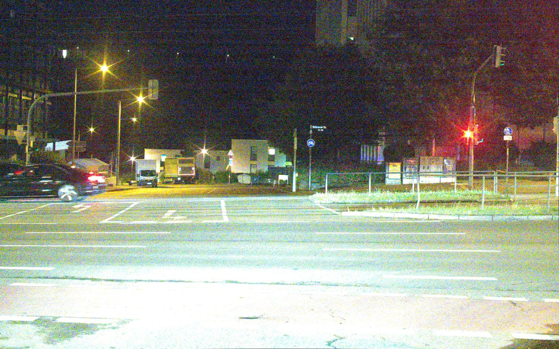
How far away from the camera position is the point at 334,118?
58260mm

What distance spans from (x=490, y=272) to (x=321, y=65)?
1787 inches

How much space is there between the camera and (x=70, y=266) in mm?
14232

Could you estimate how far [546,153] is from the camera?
60.3m

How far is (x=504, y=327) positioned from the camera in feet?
31.7

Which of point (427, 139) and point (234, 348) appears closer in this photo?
point (234, 348)

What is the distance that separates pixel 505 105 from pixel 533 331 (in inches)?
2127

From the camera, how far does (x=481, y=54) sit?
51764 mm

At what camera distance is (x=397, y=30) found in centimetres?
5468

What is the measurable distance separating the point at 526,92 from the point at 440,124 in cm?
581

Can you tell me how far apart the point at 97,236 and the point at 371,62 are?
42.1 m

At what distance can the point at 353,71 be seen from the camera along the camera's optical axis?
59.3 m

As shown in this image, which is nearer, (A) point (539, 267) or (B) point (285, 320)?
(B) point (285, 320)

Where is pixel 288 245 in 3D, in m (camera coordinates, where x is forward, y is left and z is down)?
(17.90, -0.19, 1.33)

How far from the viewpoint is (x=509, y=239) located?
63.0ft

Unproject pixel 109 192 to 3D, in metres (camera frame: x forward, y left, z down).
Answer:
(36.81, 6.23, 0.81)

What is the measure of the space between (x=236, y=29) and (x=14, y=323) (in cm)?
2265

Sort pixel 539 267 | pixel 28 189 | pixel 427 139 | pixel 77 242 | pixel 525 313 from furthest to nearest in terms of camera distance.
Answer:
1. pixel 427 139
2. pixel 28 189
3. pixel 77 242
4. pixel 539 267
5. pixel 525 313

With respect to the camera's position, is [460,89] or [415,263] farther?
[460,89]

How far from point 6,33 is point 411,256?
2165 inches

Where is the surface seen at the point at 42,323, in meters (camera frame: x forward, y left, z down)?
(9.38, 2.22, 1.42)

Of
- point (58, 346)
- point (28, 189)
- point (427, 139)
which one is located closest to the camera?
point (58, 346)

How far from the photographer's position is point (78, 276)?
13088 millimetres
